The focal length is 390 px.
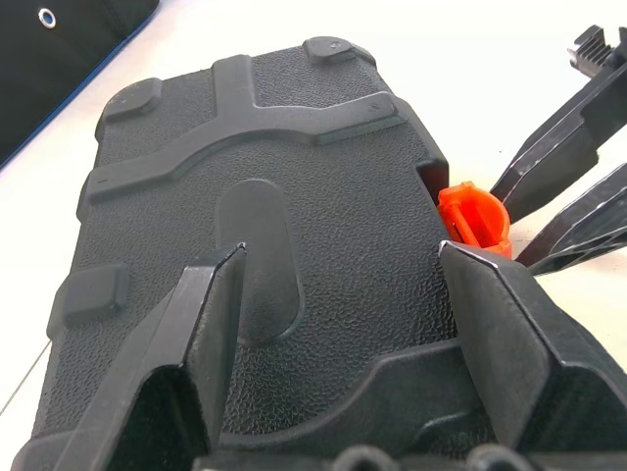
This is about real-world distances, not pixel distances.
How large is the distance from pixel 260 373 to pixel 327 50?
138 millimetres

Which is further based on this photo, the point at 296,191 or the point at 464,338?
the point at 296,191

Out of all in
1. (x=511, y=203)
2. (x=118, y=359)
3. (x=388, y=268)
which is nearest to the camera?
(x=118, y=359)

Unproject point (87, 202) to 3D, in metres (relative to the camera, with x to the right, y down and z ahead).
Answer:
(-0.083, -0.013, 0.142)

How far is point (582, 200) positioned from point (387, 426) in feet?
0.29

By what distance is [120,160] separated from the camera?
15.5 centimetres

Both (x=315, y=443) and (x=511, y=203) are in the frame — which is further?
(x=511, y=203)

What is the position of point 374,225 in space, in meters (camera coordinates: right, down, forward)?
(0.018, -0.004, 0.116)

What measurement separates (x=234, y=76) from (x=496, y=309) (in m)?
0.15

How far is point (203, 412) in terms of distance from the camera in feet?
0.21

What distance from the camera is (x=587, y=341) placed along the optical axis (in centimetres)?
6.1

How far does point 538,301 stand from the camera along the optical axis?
2.66 inches

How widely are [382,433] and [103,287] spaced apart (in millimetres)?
89

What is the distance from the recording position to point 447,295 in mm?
101

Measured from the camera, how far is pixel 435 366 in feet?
0.30

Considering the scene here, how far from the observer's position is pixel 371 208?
11.9 cm

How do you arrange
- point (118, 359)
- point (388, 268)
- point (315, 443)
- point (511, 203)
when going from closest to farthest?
point (118, 359), point (315, 443), point (388, 268), point (511, 203)

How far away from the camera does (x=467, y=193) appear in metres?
0.12

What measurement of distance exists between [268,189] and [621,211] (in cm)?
10.4

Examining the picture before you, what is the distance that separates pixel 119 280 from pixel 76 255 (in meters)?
0.02

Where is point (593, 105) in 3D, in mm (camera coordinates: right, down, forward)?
(92, -44, 125)

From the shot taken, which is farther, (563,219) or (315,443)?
(563,219)

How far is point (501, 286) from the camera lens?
7.2cm
